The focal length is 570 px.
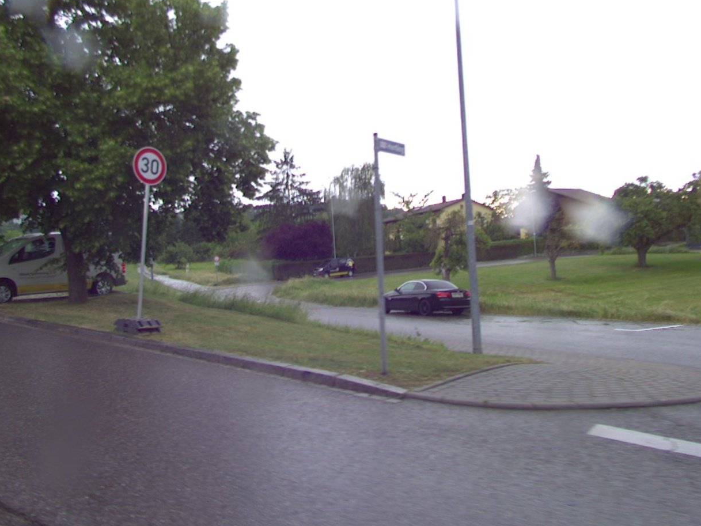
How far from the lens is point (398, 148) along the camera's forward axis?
637cm

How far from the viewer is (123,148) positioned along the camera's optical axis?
991 cm

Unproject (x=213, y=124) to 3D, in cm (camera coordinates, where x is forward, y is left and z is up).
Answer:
(1182, 289, 284)

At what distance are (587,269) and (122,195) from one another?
44.1 metres

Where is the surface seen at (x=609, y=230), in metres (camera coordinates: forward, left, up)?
(46.18, -20.06, 2.54)

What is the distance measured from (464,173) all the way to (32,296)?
37.3ft

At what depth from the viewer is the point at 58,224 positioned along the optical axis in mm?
13105

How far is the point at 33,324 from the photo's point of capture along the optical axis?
33.8ft

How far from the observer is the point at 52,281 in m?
14.9

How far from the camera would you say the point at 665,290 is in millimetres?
35681

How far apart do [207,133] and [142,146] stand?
141 cm

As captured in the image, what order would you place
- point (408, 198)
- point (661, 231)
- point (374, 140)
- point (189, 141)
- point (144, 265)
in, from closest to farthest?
point (374, 140) < point (189, 141) < point (144, 265) < point (661, 231) < point (408, 198)

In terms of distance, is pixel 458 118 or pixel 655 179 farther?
pixel 655 179

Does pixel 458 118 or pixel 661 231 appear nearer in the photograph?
pixel 458 118

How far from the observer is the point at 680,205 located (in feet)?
148

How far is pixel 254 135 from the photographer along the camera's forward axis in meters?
13.0

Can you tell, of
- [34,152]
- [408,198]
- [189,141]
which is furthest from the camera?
[408,198]

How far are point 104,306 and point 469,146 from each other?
29.7 ft

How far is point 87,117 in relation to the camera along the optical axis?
10423mm

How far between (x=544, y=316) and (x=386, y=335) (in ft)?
24.5

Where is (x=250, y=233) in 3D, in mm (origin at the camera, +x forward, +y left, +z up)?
(14125, 2511, 728)

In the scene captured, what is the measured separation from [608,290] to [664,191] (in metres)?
15.1

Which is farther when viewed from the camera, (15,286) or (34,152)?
(15,286)
